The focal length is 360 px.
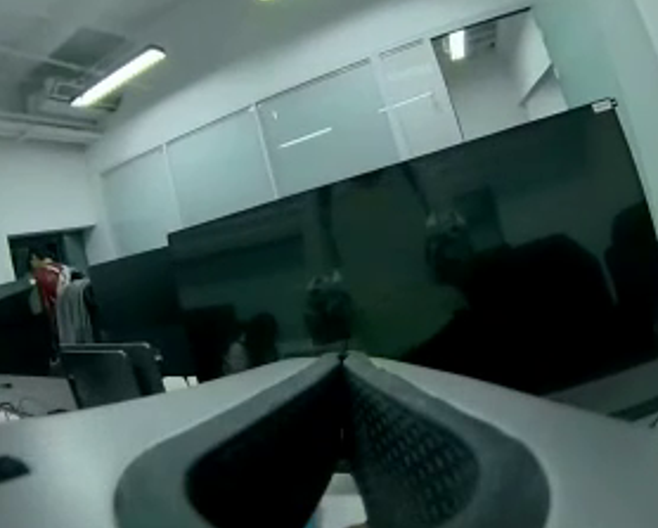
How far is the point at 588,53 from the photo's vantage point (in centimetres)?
174.0

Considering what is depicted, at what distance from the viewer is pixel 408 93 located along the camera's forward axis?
8.513 ft

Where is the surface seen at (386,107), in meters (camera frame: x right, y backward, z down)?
(0.474, -2.680, -1.260)

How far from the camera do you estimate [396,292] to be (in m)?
0.40

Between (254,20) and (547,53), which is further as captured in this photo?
(254,20)

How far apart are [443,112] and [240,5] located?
2.24m

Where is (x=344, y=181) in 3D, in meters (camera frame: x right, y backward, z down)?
(0.018, -0.412, -0.097)

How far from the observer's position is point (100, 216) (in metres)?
4.06

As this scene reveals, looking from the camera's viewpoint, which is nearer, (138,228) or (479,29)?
(479,29)

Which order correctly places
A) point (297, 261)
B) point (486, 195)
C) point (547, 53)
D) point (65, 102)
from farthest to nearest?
1. point (65, 102)
2. point (547, 53)
3. point (297, 261)
4. point (486, 195)

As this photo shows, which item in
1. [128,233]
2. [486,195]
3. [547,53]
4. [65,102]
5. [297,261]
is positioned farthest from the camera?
[128,233]

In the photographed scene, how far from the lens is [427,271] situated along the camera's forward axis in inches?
15.35

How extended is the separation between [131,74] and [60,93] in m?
1.13

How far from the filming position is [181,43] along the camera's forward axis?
312.0 centimetres

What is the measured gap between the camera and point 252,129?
3123 mm

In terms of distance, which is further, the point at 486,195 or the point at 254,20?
the point at 254,20

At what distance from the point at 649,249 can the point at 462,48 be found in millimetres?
2926

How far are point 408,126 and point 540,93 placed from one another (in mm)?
1234

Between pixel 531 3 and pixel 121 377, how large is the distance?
333.1cm

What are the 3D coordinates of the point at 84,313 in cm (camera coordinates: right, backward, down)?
(-145.2, -195.5, 34.9)

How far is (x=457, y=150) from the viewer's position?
1.196 ft

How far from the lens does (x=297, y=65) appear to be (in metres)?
2.82

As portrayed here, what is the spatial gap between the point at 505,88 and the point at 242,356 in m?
3.12
